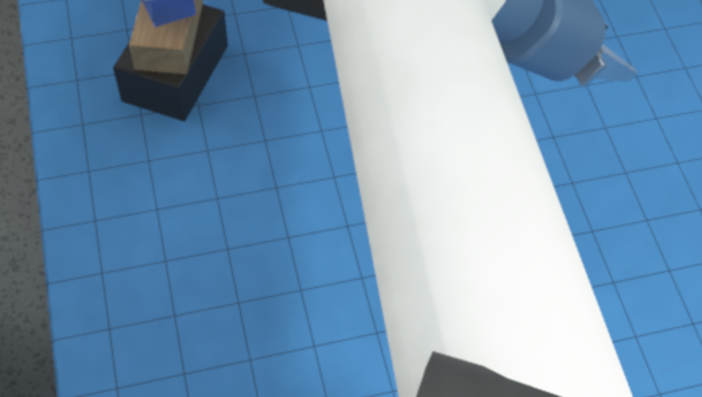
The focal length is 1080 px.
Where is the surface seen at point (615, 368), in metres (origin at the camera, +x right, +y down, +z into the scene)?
(0.093, 0.060, 0.378)

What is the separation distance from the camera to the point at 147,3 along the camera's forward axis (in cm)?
80.3

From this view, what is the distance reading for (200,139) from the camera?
0.852 m

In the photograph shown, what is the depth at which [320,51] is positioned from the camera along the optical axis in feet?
2.964

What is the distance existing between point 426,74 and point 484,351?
15.1cm

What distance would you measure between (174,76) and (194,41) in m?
0.037

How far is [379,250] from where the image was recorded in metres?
0.440

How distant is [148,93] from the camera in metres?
0.844

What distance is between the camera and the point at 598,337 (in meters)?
0.383

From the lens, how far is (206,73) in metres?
0.873

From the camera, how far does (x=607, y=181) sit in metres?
0.841

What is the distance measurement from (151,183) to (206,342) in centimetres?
14.1

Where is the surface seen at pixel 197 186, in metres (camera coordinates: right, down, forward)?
(-0.117, -0.009, 0.828)

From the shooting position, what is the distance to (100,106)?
34.11 inches

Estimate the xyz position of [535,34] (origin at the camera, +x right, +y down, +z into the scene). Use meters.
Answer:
(0.119, -0.106, 0.689)
